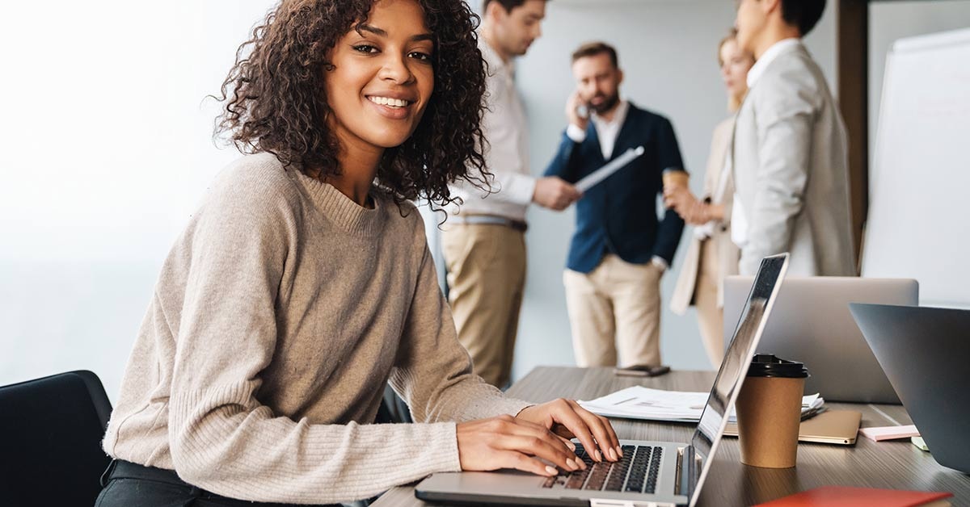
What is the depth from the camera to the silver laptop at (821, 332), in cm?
143.9
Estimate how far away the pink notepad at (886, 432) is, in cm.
118.9
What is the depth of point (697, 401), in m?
1.398
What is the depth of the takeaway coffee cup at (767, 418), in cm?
101.1
